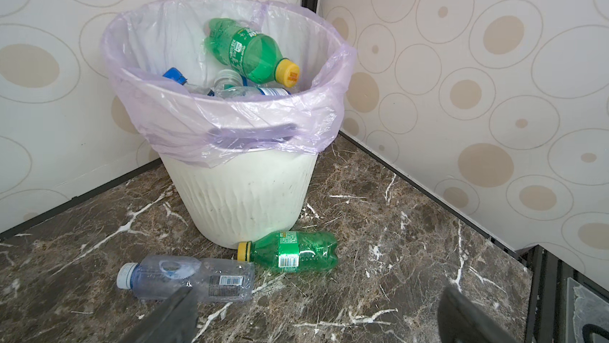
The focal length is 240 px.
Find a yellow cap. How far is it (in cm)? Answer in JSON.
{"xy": [288, 70], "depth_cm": 31.8}
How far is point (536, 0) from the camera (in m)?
0.38
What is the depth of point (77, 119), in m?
0.41
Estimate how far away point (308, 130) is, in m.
0.24
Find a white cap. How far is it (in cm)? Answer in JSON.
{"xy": [124, 276], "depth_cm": 33.5}
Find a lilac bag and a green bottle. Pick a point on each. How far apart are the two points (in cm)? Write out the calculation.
Lilac bag: at (198, 128), depth ≈ 21.0 cm
Green bottle: at (290, 252), depth ≈ 37.7 cm
Offset across the image ≈ 16.8 cm
Depth offset = 37.7 - 21.0 = 16.7 cm
Straight-line distance = √(offset across the image² + depth offset²) = √(16.8² + 16.7²) = 23.7 cm
